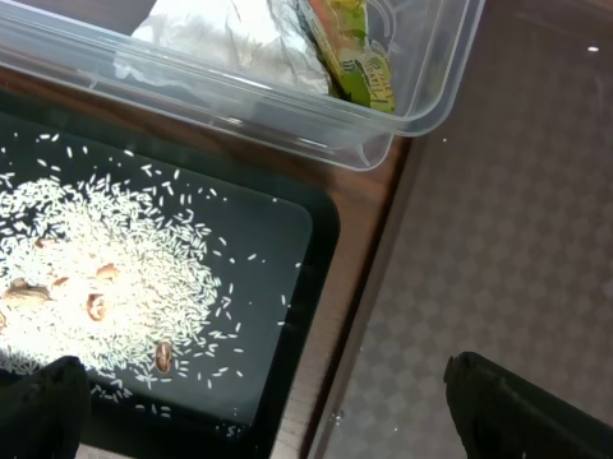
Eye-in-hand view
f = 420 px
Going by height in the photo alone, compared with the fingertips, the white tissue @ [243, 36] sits higher.
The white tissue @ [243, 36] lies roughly 230 mm from the fingertips.
